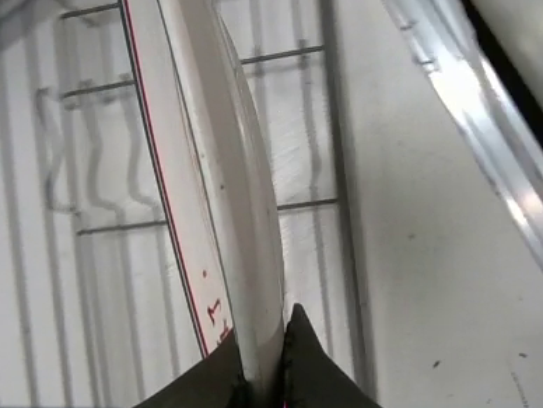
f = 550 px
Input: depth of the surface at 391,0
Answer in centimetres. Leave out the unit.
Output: 41.7
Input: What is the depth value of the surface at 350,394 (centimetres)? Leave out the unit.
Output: 8.4
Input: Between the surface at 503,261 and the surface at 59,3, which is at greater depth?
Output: surface at 59,3
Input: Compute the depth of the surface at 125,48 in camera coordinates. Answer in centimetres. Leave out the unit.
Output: 46.3
